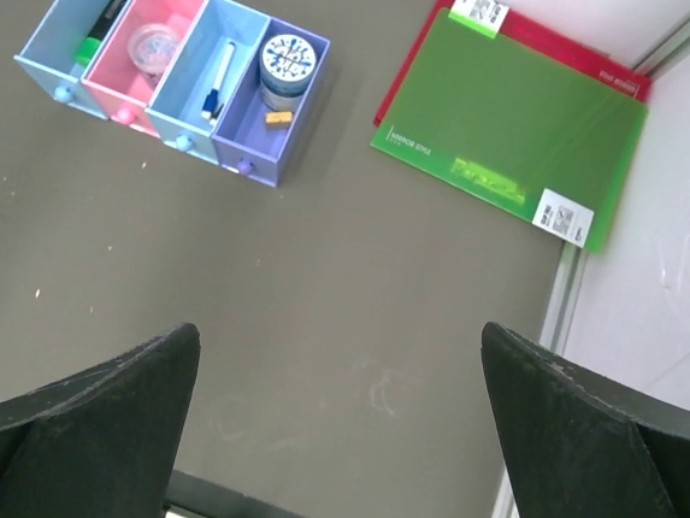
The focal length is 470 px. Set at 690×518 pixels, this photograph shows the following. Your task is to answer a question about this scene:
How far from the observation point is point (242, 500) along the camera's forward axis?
1.628 feet

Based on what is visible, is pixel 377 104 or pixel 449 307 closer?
pixel 449 307

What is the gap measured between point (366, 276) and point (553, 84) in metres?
0.370

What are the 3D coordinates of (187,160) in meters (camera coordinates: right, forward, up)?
(-0.191, 0.574, 0.119)

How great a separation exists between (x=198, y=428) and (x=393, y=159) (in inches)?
15.35

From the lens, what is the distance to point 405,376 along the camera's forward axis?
0.539 m

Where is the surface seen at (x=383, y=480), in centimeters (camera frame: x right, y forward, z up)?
(4.2, 51.1, -24.3)

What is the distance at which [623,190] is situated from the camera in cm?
61.0

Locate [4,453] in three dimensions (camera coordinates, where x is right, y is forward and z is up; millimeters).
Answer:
(-47, 65, -27)

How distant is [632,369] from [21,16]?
2.687ft

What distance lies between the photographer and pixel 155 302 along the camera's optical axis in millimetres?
533

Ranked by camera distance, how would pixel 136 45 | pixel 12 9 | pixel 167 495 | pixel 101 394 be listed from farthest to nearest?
pixel 12 9, pixel 136 45, pixel 167 495, pixel 101 394

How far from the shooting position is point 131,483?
0.335 feet

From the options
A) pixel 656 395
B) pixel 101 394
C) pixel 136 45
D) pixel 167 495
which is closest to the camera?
pixel 101 394

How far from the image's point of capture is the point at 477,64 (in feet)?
2.073

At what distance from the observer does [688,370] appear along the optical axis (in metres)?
0.394

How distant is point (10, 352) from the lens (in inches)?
19.98

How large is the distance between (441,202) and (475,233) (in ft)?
0.184

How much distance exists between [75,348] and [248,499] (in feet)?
0.820

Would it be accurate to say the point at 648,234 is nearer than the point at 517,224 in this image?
Yes

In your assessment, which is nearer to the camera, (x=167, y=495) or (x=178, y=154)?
(x=167, y=495)

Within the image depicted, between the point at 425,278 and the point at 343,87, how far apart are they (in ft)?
0.886

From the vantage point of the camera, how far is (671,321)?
1.429ft
